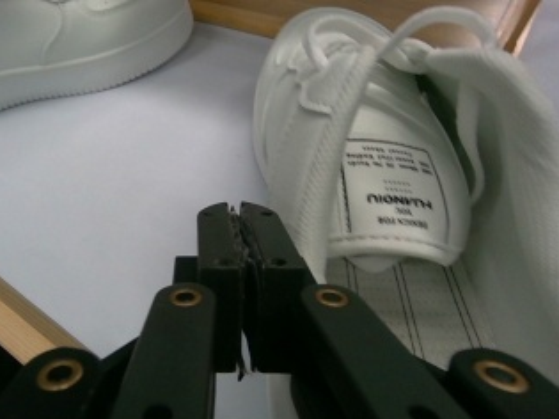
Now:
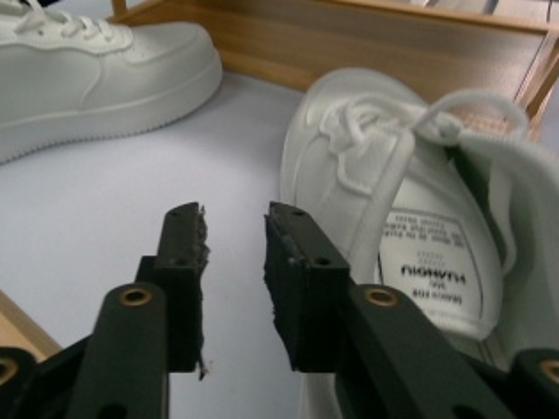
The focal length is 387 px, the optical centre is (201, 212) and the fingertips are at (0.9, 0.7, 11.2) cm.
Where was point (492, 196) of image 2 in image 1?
[459, 120]
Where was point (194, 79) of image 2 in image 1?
[163, 27]
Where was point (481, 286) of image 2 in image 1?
[448, 212]
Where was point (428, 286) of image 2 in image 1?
[394, 213]
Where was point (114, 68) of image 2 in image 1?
[76, 17]
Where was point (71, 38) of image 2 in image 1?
out of view
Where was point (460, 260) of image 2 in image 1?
[427, 186]
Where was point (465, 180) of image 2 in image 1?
[436, 111]
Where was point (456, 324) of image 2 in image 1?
[422, 248]
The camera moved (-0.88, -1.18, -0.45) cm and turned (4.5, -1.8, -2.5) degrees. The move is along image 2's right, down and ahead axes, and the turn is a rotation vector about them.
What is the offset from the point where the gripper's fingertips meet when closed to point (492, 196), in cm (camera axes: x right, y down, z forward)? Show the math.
Match in image 1: (459, 120)
Lens distortion: small
Corrected for the turn = (459, 120) rotated by (-4.5, 1.8, 2.5) degrees = (476, 162)
Parallax in y = 162 − 196 = -34 px
Pixels from centre = 162 − 212 = -50 px
Depth = (focal length × move down − pixels from centre × move ahead) ÷ parallax = (387 × (-1.18) − (-50) × (-0.45)) ÷ (-34) = (-456.66 − 22.5) ÷ (-34) = -479.16 ÷ (-34) = 14.1 cm
Right of the camera = (x − centre x) × depth ÷ focal length = (492 − 201) × 14.1 ÷ 387 = 10.6 cm
Down from the camera = (y − centre y) × depth ÷ focal length = (196 − 212) × 14.1 ÷ 387 = -0.6 cm
From the fingertips = (right, down, depth) − fingertips = (10.6, -0.6, 14.1) − (0.9, 0.7, 11.2) = (9.7, -1.3, 2.9) cm
Is that point where the fingertips would close? no
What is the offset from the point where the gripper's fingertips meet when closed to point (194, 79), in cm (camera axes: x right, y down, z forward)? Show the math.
Match in image 1: (163, 27)
Lens distortion: small
Corrected for the turn = (163, 27) rotated by (-4.5, 1.8, 2.5) degrees = (183, 62)
Parallax in y = 62 − 79 = -17 px
Pixels from centre = 62 − 212 = -150 px
Depth = (focal length × move down − pixels from centre × move ahead) ÷ parallax = (387 × (-1.18) − (-150) × (-0.45)) ÷ (-17) = (-456.66 − 67.5) ÷ (-17) = -524.16 ÷ (-17) = 30.8 cm
Right of the camera = (x − centre x) × depth ÷ focal length = (194 − 201) × 30.8 ÷ 387 = -0.6 cm
Down from the camera = (y − centre y) × depth ÷ focal length = (79 − 212) × 30.8 ÷ 387 = -10.6 cm
From the fingertips = (right, down, depth) − fingertips = (-0.6, -10.6, 30.8) − (0.9, 0.7, 11.2) = (-1.5, -11.3, 19.6) cm
Is that point where the fingertips would close? no
